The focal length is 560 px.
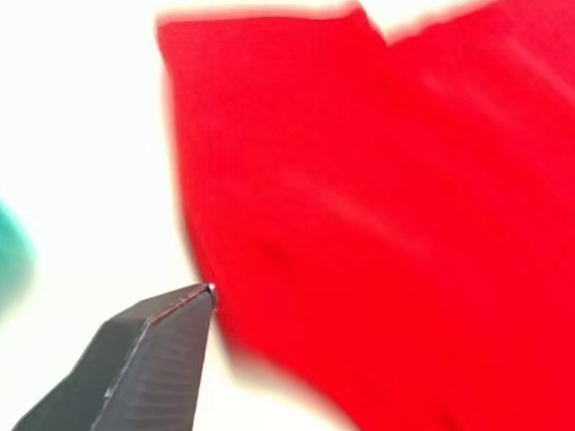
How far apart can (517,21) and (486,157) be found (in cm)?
13.3

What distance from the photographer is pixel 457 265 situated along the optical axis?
0.22 m

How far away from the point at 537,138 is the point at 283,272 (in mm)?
134

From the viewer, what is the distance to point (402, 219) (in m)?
0.24

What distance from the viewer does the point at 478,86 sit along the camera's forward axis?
27.3cm

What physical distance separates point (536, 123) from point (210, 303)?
0.699 feet

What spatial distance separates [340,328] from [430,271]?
45mm

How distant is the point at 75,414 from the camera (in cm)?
6.2

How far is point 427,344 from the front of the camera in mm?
203

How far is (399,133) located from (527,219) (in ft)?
0.23

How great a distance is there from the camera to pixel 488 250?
0.23m

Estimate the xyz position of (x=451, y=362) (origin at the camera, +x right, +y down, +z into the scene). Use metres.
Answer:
(0.061, 0.055, 0.199)

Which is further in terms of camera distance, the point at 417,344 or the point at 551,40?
the point at 551,40

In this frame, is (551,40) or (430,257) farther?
(551,40)

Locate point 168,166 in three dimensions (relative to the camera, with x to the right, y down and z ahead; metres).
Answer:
(-0.052, -0.021, 0.253)

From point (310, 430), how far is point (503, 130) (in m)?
0.16

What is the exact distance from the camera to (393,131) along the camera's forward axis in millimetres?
254

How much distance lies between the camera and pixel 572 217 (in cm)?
23.4

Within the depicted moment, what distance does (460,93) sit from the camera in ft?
0.87

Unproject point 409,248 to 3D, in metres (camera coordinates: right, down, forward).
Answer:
(0.050, 0.014, 0.226)
